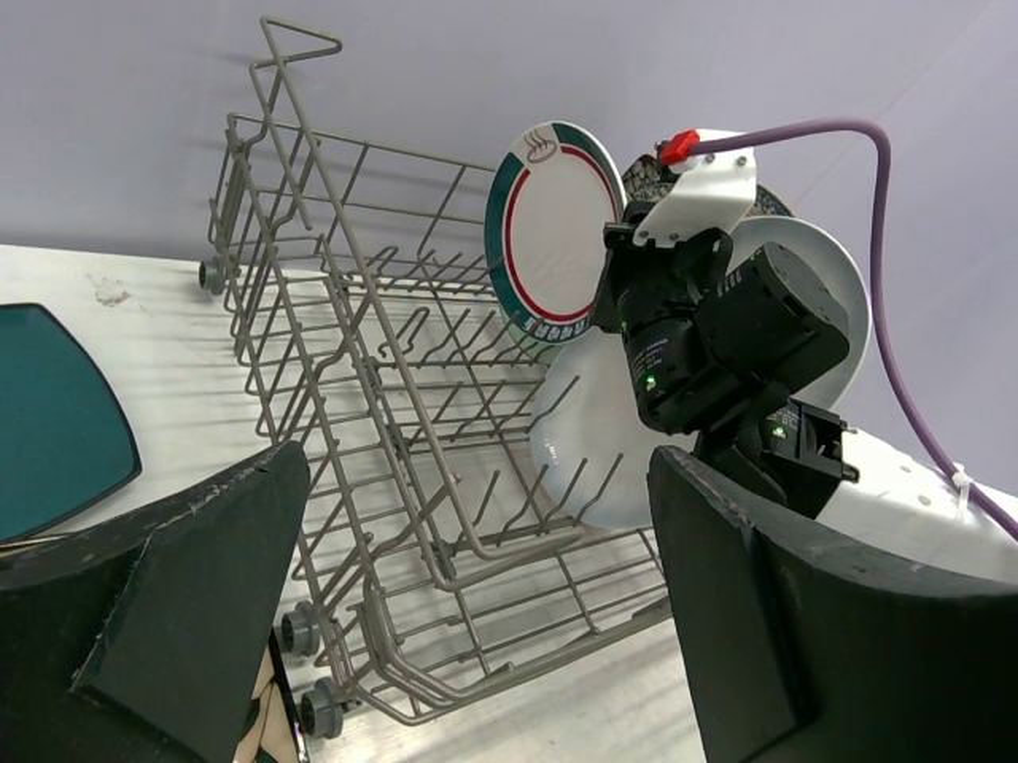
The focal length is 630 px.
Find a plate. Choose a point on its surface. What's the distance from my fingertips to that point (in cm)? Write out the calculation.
Where the fingertips would meet: at (474, 457), depth ≈ 14.9 cm
Plate: at (557, 186), depth ≈ 53.8 cm
Forward = object depth - fingertip depth = 53.8 - 14.9 = 38.9 cm
Right of the fingertips ≈ 5.8 cm
Down from the fingertips ≈ -19.0 cm
Straight-line distance = sqrt(forward^2 + right^2 + down^2) = sqrt(38.9^2 + 5.8^2 + (-19.0)^2) = 43.7 cm
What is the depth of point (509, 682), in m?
0.33
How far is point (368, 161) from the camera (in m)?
0.59
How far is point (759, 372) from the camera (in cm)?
33.6
